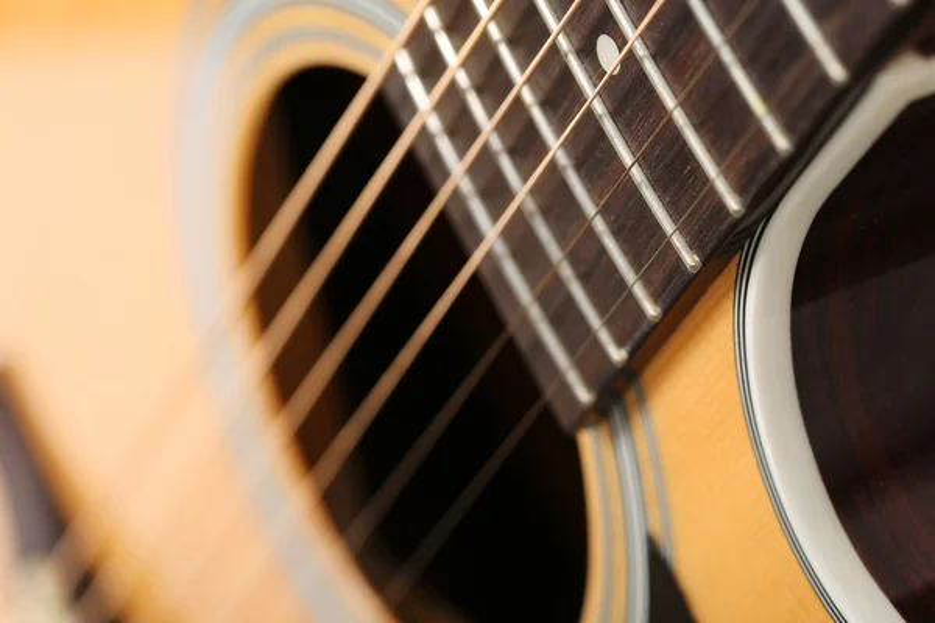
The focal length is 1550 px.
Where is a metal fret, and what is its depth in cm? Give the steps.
Position in the image: (486, 228)
Edges: (396, 53), (586, 402)
Size in pixels = √((586 - 396)² + (402 - 53)²) = 397 px
True size ≈ 4.9 cm
Distance = focal length · true size / size in pixels = 1550 · 4.9 / 397 = 19.1 cm
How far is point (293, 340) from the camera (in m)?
0.22
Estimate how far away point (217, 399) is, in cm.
22.4
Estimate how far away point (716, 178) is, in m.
0.16
